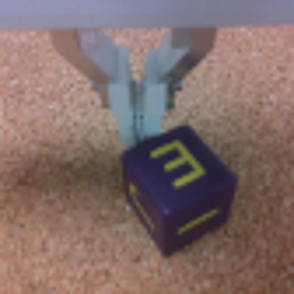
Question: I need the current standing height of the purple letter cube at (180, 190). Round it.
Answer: 4 cm

